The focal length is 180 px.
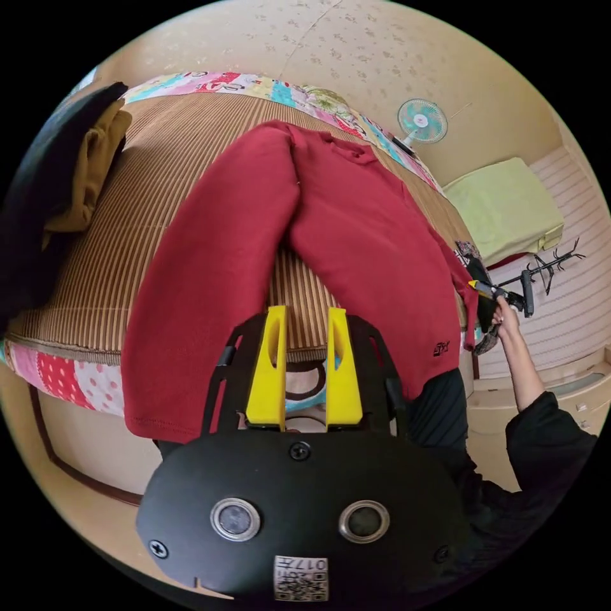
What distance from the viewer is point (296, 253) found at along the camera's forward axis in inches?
9.04

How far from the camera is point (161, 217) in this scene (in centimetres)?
16.4

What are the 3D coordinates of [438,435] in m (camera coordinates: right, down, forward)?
(0.390, 0.370, 0.372)

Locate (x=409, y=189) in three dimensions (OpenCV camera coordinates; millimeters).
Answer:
(451, -543, 615)

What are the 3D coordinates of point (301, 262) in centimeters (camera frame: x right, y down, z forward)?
(-0.9, -6.5, 23.0)

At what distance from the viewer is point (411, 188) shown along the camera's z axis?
2.102 ft

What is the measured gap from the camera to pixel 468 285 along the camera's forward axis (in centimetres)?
49.7

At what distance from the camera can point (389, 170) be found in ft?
1.92

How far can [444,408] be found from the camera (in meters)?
0.41

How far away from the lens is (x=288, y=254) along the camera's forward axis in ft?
0.74

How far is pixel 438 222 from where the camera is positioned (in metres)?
0.66

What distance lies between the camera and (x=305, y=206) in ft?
0.83
